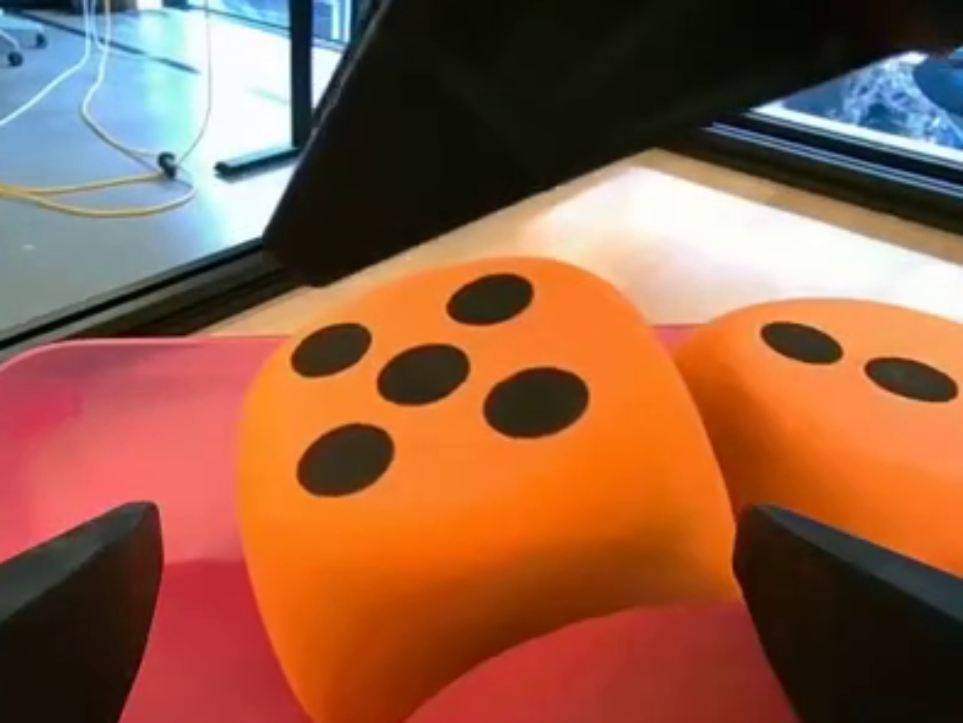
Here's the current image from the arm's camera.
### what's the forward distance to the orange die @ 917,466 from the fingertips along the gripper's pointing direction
Roughly 46 millimeters.

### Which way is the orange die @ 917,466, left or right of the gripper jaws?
Hmm, right.

